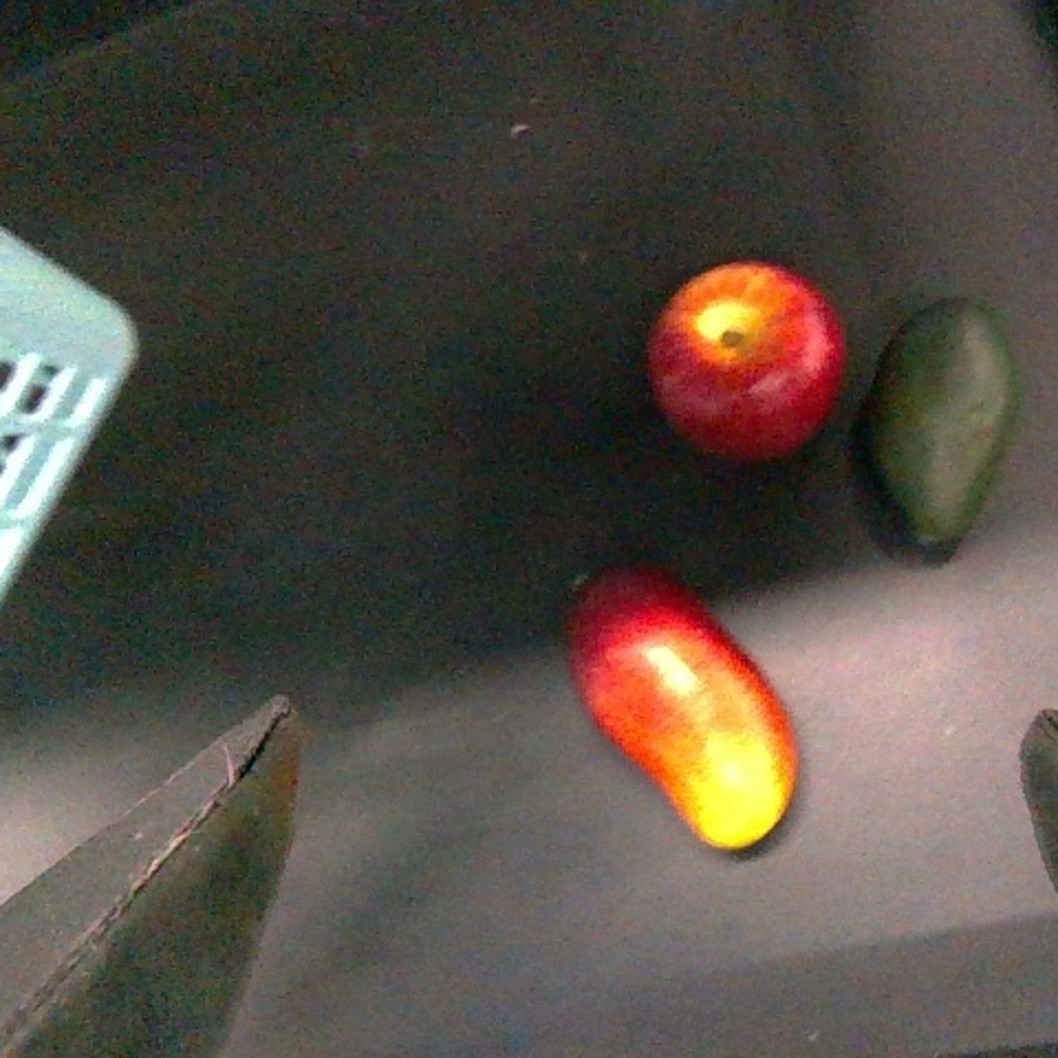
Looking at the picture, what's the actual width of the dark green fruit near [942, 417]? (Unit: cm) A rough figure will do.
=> approximately 6 cm
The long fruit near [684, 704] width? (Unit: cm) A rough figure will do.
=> approximately 6 cm
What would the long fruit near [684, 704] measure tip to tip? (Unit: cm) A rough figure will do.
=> approximately 12 cm
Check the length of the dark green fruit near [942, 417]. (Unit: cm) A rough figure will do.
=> approximately 9 cm
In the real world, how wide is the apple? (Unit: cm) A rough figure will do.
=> approximately 8 cm
